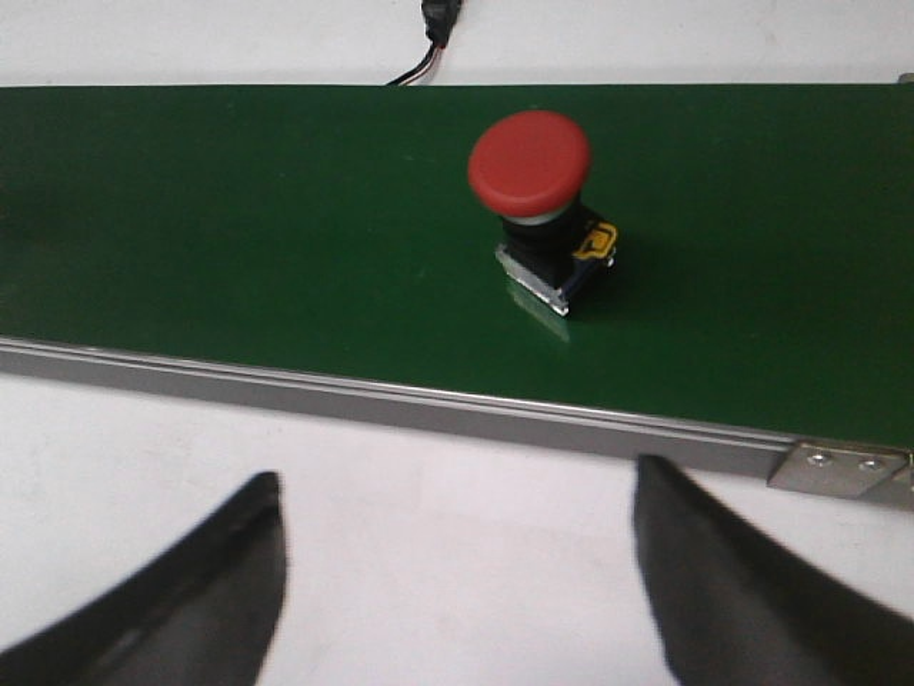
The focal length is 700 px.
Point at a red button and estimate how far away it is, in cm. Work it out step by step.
Location: (531, 160)
Opposite edges: (469, 163), (589, 163)
Span in pixels = 589 − 469 = 120 px
Actual span ≈ 3.5 cm
Depth = focal length × actual span / span in pixels = 700 × 3.5 / 120 = 20.4 cm
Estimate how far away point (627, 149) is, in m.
0.296
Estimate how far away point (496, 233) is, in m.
0.295
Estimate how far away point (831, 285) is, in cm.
25.5
